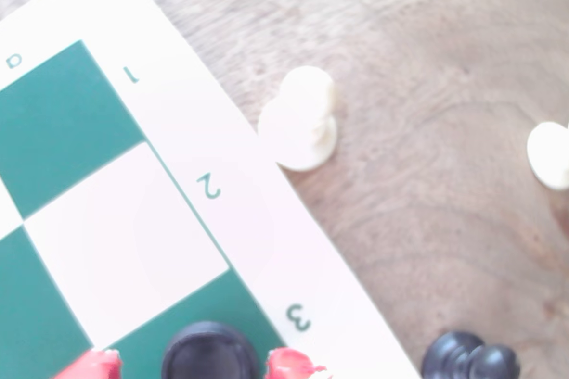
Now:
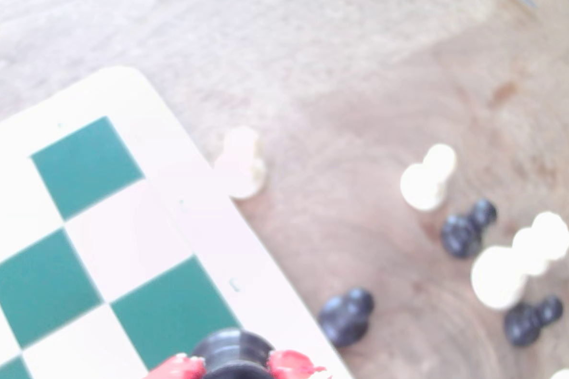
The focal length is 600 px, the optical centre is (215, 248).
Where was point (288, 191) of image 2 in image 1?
[373, 157]
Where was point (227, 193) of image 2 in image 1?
[276, 161]
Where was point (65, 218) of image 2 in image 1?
[24, 213]
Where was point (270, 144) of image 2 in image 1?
[339, 81]
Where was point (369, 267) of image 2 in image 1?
[491, 281]
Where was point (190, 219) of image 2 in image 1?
[222, 208]
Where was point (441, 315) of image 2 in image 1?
out of view
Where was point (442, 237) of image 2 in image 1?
out of view
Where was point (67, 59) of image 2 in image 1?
out of view
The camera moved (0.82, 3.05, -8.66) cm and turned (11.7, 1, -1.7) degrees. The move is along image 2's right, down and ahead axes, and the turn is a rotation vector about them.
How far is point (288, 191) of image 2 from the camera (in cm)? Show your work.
Match in image 1: (373, 157)
Lens distortion: too large to triangulate
Estimated depth ≈ 23.2 cm
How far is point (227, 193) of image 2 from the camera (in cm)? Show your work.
Match in image 1: (276, 161)
Lens distortion: small
With the camera's turn undone = (276, 161) rotated by (-11.7, -1, 1.7) degrees = (266, 286)
Disparity in y = 286 − 193 = 93 px
Pixels from centre = 286 − 248 = 38 px
Depth = (focal length × move down − pixels from centre × move ahead) ÷ disparity = (600 × 3.05 − 38 × (-8.66)) ÷ 93 = (1830 − (-329.08)) ÷ 93 = 2159.08 ÷ 93 = 23.2 cm
